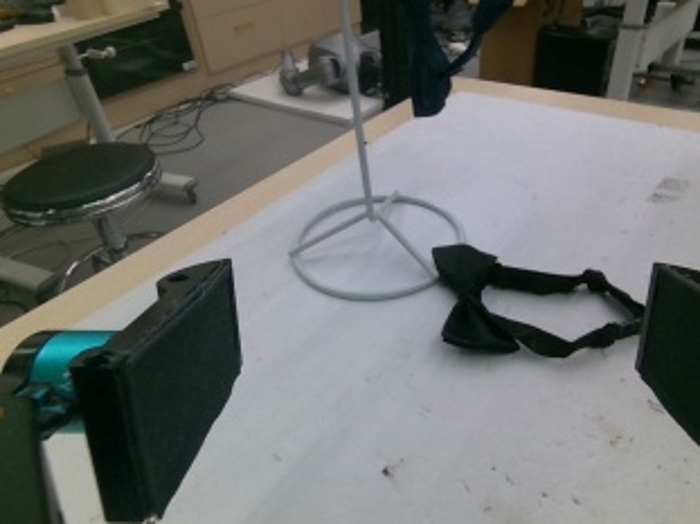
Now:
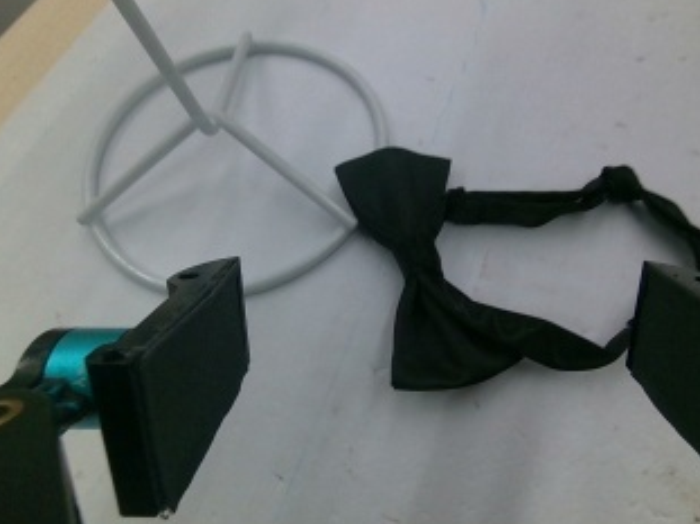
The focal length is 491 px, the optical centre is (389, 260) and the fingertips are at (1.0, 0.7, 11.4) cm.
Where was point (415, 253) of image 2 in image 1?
[467, 286]
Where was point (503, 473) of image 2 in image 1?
[497, 400]
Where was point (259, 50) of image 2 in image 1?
[401, 200]
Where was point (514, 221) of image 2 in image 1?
[529, 289]
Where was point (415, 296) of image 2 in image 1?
[463, 304]
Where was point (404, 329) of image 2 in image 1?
[454, 315]
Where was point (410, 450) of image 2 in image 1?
[444, 380]
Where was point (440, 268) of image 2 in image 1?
[480, 298]
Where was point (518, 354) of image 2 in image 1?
[518, 342]
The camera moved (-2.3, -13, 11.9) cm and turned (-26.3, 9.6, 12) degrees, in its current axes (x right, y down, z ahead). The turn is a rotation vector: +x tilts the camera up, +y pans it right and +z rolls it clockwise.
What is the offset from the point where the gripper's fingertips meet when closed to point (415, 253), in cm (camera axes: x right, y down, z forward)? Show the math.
Same point in image 1: (467, 286)
Lens distortion: small
Without the rotation = (467, 286) rotated by (26.3, -9.6, -12) degrees = (365, 41)
Shift in y = 41 - 253 = -212 px
Pixels from centre = 41 - 260 = -219 px
Depth = (focal length * move down - pixels from centre * move ahead) / shift = (491 * (-13) - (-219) * 11.9) / (-212) = (-6383 - (-2606.1)) / (-212) = -3776.9 / (-212) = 17.8 cm
Right of the camera = (x - centre x) * depth / focal length = (415 - 389) * 17.8 / 491 = 0.9 cm
Down from the camera = (y - centre y) * depth / focal length = (253 - 260) * 17.8 / 491 = -0.3 cm
Offset = (right, down, depth) - fingertips = (0.9, -0.3, 17.8) - (1.0, 0.7, 11.4) = (-0.1, -1.0, 6.4) cm
Between the fingers? no
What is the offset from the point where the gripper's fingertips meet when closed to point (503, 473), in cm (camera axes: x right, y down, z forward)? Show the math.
Same point in image 1: (497, 400)
Lens distortion: small
Without the rotation = (497, 400) rotated by (26.3, -9.6, -12) degrees = (413, 154)
Shift in y = 154 - 473 = -319 px
Pixels from centre = 154 - 260 = -106 px
Depth = (focal length * move down - pixels from centre * move ahead) / shift = (491 * (-13) - (-106) * 11.9) / (-319) = (-6383 - (-1261.4)) / (-319) = -5121.6 / (-319) = 16.1 cm
Right of the camera = (x - centre x) * depth / focal length = (503 - 389) * 16.1 / 491 = 3.7 cm
Down from the camera = (y - centre y) * depth / focal length = (473 - 260) * 16.1 / 491 = 7.0 cm
Offset = (right, down, depth) - fingertips = (3.7, 7.0, 16.1) - (1.0, 0.7, 11.4) = (2.7, 6.3, 4.7) cm
Between the fingers? no
